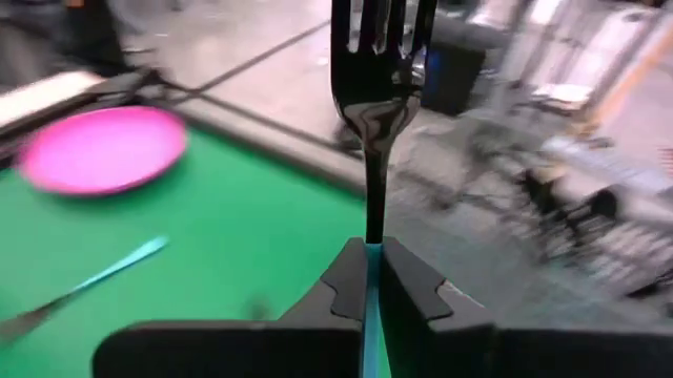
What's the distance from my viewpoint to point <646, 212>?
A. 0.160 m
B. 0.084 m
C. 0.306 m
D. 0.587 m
C. 0.306 m
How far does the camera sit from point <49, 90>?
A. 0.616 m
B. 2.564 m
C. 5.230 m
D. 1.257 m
A. 0.616 m
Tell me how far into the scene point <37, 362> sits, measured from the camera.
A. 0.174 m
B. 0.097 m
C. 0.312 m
C. 0.312 m
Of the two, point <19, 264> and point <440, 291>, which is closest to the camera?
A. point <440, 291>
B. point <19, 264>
A. point <440, 291>
